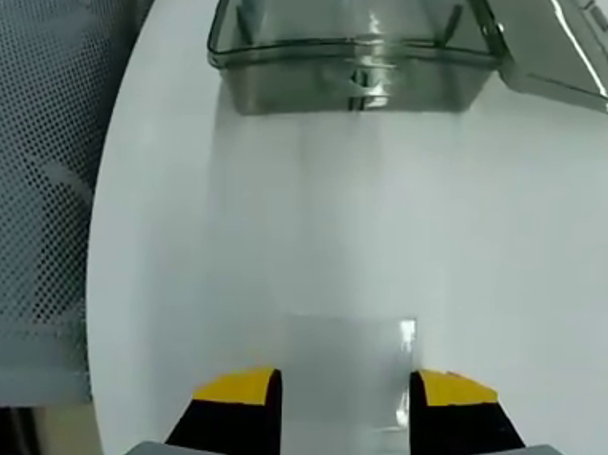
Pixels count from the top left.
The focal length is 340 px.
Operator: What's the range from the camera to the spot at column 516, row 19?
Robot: Approx. 128 mm
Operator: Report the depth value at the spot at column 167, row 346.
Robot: Approx. 133 mm
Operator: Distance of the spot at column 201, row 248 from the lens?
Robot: Approx. 142 mm
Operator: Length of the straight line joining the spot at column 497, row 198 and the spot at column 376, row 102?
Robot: Approx. 71 mm
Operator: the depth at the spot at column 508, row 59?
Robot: Approx. 104 mm
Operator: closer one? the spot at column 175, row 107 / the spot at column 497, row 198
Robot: The spot at column 497, row 198
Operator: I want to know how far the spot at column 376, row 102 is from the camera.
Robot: Approx. 142 mm
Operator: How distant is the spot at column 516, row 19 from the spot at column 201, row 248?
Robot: Approx. 197 mm
